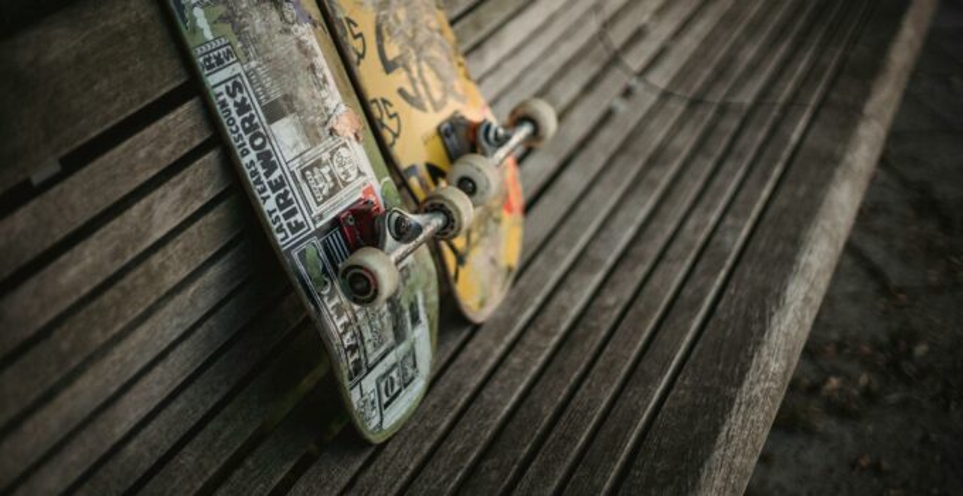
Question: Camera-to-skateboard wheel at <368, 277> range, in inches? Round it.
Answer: Its depth is about 34 inches.

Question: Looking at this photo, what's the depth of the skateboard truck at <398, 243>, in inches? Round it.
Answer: Roughly 37 inches from the viewpoint.

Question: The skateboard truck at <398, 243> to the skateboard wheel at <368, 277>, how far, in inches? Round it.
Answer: About 3 inches apart.

